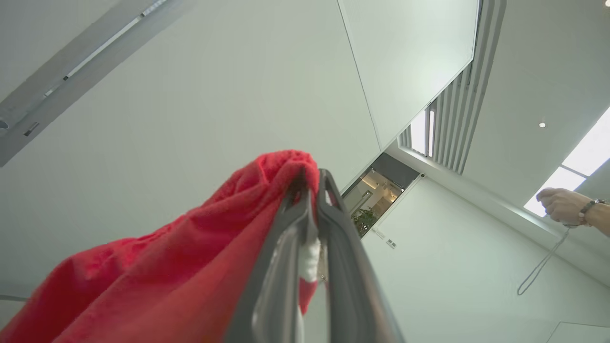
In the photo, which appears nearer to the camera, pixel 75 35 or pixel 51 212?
pixel 75 35

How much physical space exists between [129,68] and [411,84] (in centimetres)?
96.3

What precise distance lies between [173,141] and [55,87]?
0.790ft

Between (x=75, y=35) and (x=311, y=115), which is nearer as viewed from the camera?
(x=75, y=35)

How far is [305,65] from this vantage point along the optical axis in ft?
2.282

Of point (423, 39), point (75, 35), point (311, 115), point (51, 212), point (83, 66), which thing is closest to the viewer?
point (75, 35)

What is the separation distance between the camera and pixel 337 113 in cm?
84.4

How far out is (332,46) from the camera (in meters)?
0.706

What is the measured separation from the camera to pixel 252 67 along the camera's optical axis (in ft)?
2.017

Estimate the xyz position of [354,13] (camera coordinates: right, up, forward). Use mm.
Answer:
(149, 448, 679)

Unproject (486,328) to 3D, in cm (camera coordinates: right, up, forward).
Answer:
(136.4, -123.9, 165.3)

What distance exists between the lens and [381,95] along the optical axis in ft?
2.971

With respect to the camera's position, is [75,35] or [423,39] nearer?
[75,35]

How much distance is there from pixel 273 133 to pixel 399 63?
55.9 centimetres

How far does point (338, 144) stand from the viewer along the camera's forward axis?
2.838 feet

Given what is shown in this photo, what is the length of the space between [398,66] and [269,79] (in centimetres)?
53.0

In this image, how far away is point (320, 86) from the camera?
2.496 ft

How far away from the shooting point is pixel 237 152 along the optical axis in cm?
71.5

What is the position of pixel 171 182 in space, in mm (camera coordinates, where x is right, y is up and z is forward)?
(-372, -53, 646)

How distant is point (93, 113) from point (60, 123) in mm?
59

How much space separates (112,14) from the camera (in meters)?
0.407

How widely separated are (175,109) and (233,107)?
0.471 feet

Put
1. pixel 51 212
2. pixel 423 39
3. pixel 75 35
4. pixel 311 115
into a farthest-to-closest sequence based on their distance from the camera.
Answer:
pixel 423 39, pixel 311 115, pixel 51 212, pixel 75 35
